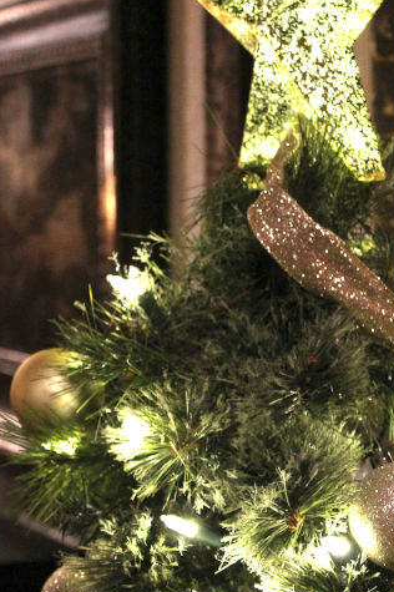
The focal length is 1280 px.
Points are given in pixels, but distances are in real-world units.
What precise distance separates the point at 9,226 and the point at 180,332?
1277 millimetres

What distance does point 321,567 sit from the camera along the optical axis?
2.49 feet

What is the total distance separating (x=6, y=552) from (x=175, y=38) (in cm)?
67

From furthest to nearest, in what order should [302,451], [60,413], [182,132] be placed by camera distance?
[182,132] → [60,413] → [302,451]

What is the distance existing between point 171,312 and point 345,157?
0.16 m

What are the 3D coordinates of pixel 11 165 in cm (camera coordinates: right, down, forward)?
(-30, -21, 208)

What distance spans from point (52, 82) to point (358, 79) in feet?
3.53

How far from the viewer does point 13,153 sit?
207 centimetres

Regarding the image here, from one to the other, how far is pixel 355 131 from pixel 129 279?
0.19 meters

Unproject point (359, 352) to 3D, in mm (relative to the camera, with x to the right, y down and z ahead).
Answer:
(100, 34, 781)

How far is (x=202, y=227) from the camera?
3.04 feet

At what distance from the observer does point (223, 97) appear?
1442 mm

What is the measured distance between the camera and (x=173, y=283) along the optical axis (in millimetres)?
878

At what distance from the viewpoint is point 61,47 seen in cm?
185

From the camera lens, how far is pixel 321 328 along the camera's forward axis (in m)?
0.79

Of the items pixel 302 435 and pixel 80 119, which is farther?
pixel 80 119

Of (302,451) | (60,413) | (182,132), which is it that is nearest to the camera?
(302,451)

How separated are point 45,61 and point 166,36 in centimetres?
34

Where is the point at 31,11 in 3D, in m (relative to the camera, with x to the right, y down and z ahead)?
(-0.24, -0.42, 1.94)

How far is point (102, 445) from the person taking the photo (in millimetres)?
896

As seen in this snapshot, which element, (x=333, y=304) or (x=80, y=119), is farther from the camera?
(x=80, y=119)

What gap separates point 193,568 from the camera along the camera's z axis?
852 millimetres

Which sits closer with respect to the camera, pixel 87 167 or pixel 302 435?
pixel 302 435
